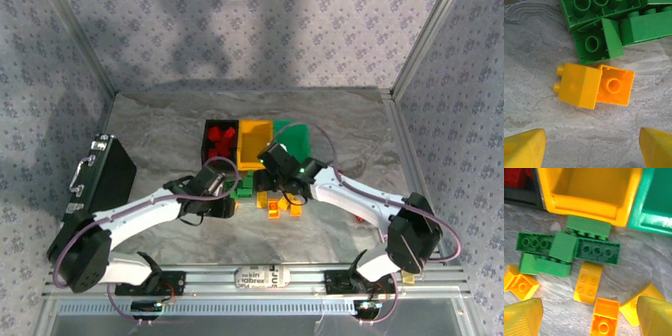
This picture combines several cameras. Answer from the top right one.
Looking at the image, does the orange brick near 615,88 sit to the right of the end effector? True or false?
True

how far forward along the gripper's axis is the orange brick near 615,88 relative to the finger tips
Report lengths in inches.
1.6 inches

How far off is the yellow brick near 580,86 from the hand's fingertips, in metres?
0.037 metres

